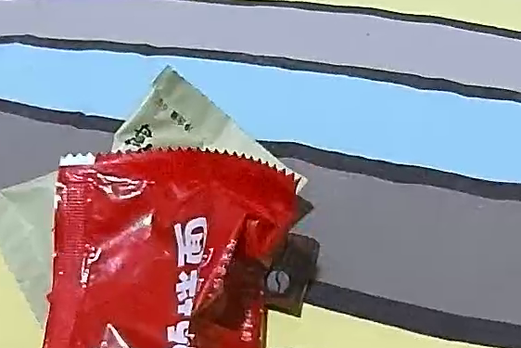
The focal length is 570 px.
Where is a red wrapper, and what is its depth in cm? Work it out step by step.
Position in the image: (167, 243)
Endpoints: (49, 311), (262, 338)
Size in pixels = √((262 - 49)² + (338 - 311)²) = 215 px
Actual size ≈ 5.0 cm
Depth = focal length · actual size / size in pixels = 570 · 5.0 / 215 = 13.3 cm
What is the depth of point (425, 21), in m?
0.230
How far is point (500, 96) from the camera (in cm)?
19.1
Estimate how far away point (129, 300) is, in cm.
12.5
